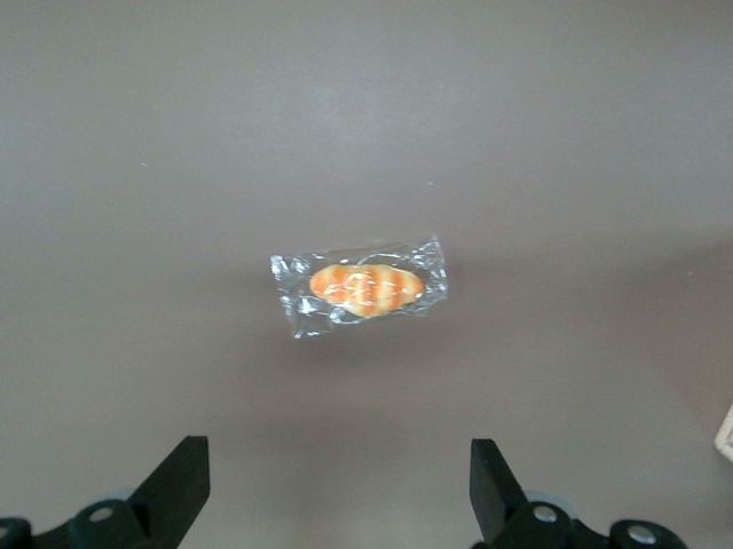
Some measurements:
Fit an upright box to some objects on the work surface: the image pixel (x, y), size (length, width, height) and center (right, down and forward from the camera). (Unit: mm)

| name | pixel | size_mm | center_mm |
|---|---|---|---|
| plastic wrapped croissant | [322, 293] | [202, 101, 36] | [-5, 14, 530] |

